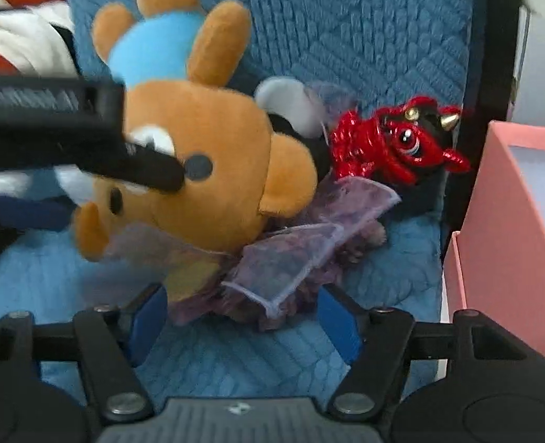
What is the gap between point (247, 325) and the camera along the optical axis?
0.239 meters

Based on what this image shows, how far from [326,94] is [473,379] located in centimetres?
23.6

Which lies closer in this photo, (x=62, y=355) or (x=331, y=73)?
(x=62, y=355)

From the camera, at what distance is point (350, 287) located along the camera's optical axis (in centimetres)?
25.6

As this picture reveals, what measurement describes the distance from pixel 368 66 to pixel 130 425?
26.0 cm

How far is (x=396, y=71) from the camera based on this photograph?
0.247m

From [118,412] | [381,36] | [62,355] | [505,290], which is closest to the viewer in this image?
[118,412]

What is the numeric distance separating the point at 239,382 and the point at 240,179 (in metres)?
0.117

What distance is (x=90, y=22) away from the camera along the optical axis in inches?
11.46

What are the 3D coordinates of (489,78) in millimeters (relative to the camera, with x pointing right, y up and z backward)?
(142, 90, -211)

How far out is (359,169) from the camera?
0.819ft

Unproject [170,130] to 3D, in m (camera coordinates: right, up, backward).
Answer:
(-0.048, 0.043, -0.176)

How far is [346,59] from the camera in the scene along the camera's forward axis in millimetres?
253

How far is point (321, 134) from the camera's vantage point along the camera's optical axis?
26.2 cm

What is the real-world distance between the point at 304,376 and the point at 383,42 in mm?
219

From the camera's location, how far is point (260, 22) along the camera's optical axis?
25.5 cm
